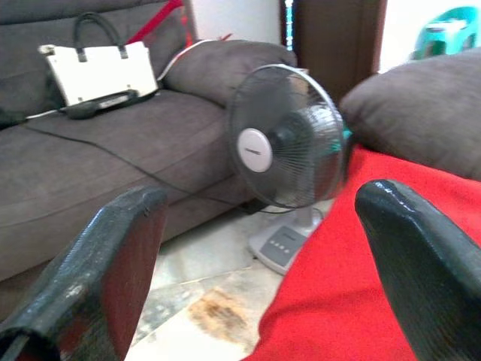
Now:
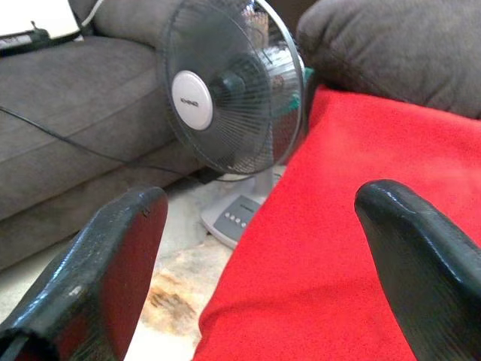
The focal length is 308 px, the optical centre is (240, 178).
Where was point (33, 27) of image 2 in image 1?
[128, 88]
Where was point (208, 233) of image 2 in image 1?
[255, 258]
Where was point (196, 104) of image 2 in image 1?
[258, 153]
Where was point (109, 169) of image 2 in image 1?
[179, 200]
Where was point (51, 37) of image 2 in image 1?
[141, 95]
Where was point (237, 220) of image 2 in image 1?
[281, 247]
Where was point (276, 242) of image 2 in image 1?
[325, 259]
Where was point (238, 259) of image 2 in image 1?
[294, 271]
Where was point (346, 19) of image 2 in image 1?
[376, 105]
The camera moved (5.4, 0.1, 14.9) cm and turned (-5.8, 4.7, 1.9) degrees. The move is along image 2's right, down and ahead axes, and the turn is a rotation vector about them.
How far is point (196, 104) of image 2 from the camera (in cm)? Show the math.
Match in image 1: (258, 153)
Lens distortion: small
Without the rotation = (258, 153) rotated by (5.8, -4.7, -1.9) degrees = (231, 121)
Shift in x = 231 − 196 = 35 px
Pixels from centre = 231 − 240 = -9 px
Depth = (focal length × move right − pixels from centre × move ahead) / shift = (308 × 5.4 − (-9) × 14.9) / 35 = (1663.2 − (-134.1)) / 35 = 1797.3 / 35 = 51.4 cm
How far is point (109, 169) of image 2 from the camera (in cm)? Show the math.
Match in image 1: (179, 200)
Lens distortion: small
Without the rotation = (179, 200) rotated by (5.8, -4.7, -1.9) degrees = (153, 171)
Shift in x = 153 − 109 = 44 px
Pixels from centre = 153 − 240 = -87 px
Depth = (focal length × move right − pixels from centre × move ahead) / shift = (308 × 5.4 − (-87) × 14.9) / 44 = (1663.2 − (-1296.3)) / 44 = 2959.5 / 44 = 67.3 cm
